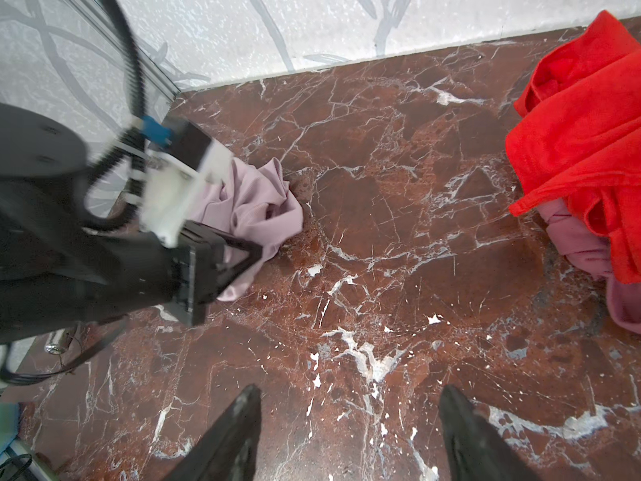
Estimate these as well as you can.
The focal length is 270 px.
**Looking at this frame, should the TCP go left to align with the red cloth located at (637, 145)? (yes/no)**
no

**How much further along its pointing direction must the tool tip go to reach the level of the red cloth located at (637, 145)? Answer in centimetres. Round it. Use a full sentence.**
In the pointing direction, the distance still to close between the jaws and the red cloth located at (637, 145) is 13 cm.

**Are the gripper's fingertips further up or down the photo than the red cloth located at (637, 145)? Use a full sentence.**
In the photo, the gripper's fingertips appear further down.

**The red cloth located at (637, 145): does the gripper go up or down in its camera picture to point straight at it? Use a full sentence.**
Seen from the hand camera, aiming at the red cloth located at (637, 145) calls for a shift up.

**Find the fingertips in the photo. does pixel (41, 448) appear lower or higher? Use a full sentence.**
In the photo, pixel (41, 448) appears lower than the fingertips.

